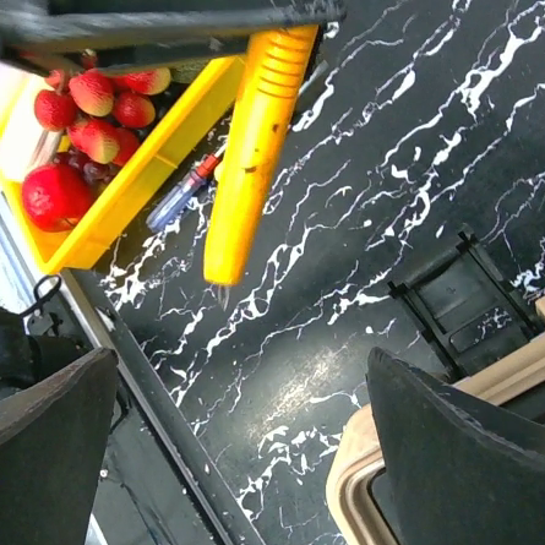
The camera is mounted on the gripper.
1. Is the yellow tray at (x=77, y=248)'s pixel x-coordinate greater than half the image width?
no
2. Which half of the frame is the worse place to drop a tool that must not touch the part of the yellow tray at (x=77, y=248), left or right?
left
